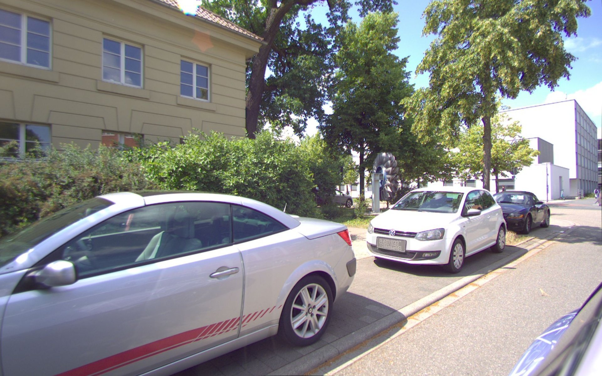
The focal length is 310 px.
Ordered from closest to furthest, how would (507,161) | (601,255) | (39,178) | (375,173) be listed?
1. (39,178)
2. (601,255)
3. (375,173)
4. (507,161)

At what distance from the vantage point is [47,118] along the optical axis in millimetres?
9331

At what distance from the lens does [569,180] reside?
46.2 metres

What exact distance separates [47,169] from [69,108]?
5.09 meters

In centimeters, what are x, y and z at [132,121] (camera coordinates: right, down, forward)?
(-575, -213, 1088)

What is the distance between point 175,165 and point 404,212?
5.10m

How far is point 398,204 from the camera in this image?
6700 mm

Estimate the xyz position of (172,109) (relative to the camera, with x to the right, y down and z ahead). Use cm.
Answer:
(-471, -273, 1182)

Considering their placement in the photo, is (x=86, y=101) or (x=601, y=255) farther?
(x=86, y=101)

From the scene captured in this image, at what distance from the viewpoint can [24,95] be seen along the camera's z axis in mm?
9001

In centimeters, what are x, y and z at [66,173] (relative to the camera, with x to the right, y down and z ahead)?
(-416, -18, 562)

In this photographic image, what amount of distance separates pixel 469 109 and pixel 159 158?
8.73 m

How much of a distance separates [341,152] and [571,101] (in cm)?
5122

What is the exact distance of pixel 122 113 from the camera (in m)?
10.7

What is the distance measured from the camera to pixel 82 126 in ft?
32.6

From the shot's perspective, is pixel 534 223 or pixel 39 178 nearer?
pixel 39 178

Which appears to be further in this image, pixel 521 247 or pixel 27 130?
pixel 27 130

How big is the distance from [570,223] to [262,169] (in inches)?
487

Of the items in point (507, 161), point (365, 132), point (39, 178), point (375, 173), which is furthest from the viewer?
point (507, 161)

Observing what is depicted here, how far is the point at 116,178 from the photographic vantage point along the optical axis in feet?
20.0

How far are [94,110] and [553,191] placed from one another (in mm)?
47921

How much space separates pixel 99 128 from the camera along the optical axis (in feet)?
33.5

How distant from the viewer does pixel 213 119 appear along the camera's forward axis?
12.9 m
